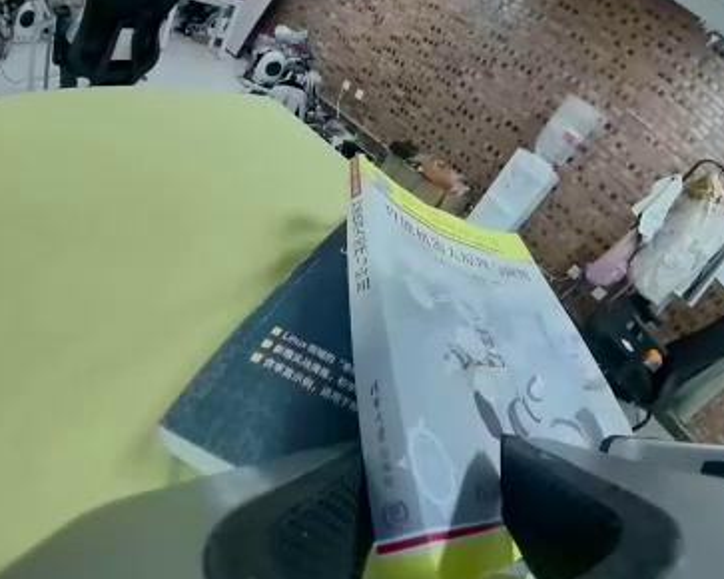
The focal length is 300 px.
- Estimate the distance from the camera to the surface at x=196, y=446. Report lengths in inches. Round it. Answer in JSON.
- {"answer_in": 4}
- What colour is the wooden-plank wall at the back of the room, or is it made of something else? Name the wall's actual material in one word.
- Brick
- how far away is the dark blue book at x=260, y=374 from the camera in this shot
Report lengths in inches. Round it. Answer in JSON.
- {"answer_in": 5}
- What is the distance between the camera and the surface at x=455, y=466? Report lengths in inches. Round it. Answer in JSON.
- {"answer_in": 4}
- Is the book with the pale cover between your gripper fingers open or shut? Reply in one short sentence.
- The book is shut.
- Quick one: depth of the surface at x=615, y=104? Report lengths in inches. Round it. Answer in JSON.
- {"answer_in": 56}
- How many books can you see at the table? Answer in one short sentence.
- There are two books.
